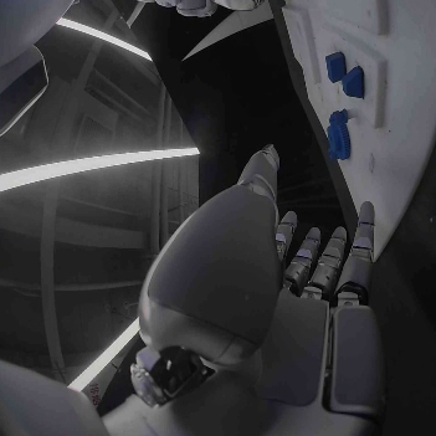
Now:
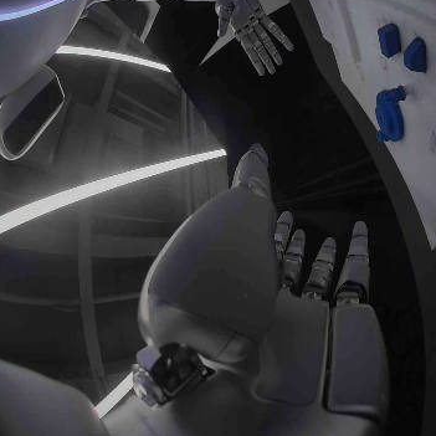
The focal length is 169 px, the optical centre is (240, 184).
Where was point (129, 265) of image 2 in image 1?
[93, 254]
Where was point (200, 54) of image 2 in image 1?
[184, 49]
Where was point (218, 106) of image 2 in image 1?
[194, 104]
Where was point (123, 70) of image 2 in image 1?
[105, 50]
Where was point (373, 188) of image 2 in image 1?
[336, 203]
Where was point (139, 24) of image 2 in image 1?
[128, 8]
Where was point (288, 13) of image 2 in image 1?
[270, 28]
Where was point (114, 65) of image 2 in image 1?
[97, 44]
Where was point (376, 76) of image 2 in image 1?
[332, 98]
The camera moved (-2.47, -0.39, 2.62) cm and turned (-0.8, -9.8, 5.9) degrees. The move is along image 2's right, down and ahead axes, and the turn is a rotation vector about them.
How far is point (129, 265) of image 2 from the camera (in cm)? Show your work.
Same point in image 1: (93, 254)
Lens distortion: too large to triangulate
Estimated depth ~ 189.8 cm
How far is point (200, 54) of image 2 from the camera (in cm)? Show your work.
Same point in image 1: (184, 49)
Lens distortion: too large to triangulate
Estimated depth ~ 132.7 cm
